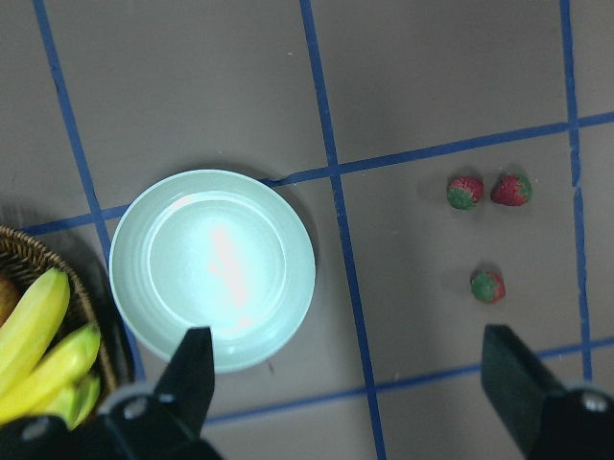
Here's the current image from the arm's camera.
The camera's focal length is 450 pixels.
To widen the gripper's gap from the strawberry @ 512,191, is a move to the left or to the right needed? left
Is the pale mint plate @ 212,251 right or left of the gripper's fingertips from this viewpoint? left
